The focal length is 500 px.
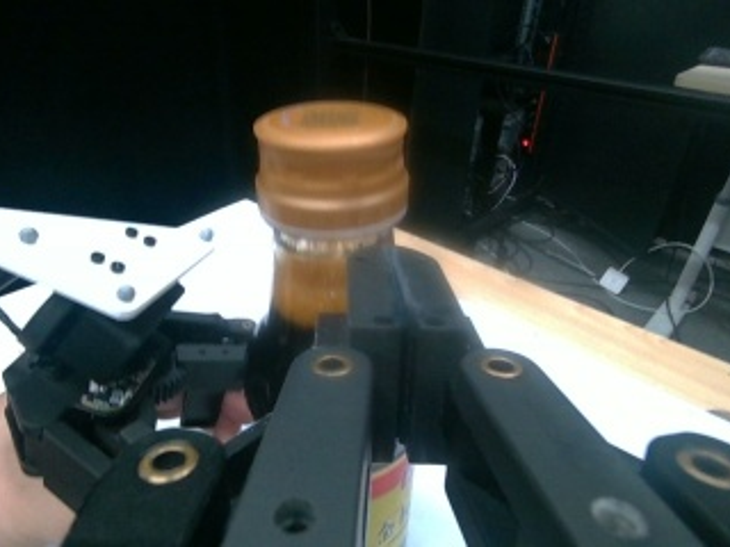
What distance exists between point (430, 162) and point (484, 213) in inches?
15.45

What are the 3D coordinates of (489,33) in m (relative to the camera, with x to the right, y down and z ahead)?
(0.369, -0.717, 1.483)

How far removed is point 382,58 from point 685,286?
109.7 centimetres

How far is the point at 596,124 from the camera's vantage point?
1654 mm

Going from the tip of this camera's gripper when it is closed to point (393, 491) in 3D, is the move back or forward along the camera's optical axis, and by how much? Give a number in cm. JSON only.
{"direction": "forward", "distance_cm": 6.3}

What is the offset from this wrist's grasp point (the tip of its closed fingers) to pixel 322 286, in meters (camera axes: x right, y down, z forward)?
(-0.016, -0.003, 0.020)

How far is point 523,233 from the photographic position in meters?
2.000

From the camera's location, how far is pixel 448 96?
147.2cm

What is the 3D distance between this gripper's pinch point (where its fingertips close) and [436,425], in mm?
37

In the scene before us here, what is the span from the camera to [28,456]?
0.428 feet

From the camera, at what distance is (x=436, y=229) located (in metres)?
1.719

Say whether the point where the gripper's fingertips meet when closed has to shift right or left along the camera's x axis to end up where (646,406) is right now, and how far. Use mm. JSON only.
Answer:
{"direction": "right", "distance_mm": 199}

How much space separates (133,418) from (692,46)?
1.819 metres

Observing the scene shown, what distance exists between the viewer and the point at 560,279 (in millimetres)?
1741

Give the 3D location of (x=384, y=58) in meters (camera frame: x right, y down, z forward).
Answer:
(0.049, -0.552, 1.268)

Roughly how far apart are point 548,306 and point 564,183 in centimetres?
151.7

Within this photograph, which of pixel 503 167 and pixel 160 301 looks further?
pixel 503 167

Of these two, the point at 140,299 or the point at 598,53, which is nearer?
the point at 140,299

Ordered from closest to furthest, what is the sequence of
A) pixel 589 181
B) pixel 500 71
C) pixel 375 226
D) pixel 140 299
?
pixel 375 226, pixel 140 299, pixel 500 71, pixel 589 181

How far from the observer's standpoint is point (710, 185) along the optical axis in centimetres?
140.0

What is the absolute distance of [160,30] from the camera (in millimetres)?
740

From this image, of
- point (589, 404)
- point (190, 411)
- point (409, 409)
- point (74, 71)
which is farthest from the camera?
point (74, 71)

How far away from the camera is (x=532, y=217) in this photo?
205.3 cm

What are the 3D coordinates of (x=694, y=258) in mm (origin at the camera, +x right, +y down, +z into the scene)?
(951, -43, 1457)

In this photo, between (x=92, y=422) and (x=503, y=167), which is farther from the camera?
(x=503, y=167)

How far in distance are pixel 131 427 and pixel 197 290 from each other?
33.4 centimetres

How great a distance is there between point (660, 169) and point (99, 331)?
1.669m
